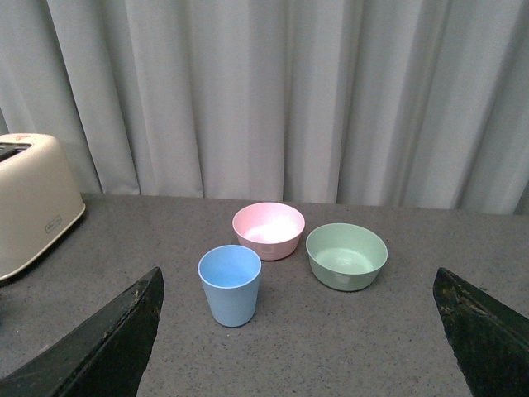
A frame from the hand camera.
How long is the cup at pixel (x=230, y=268)? [millimetres]
Answer:
around 103 millimeters
Work out how far the cup at pixel (x=230, y=268) is from the camera's viewpoint. [millimetres]
Answer:
around 450 millimeters
I'm wondering whether the cup at pixel (x=230, y=268) is less wide than 40 millimeters. Reply YES or NO.
Answer:
NO
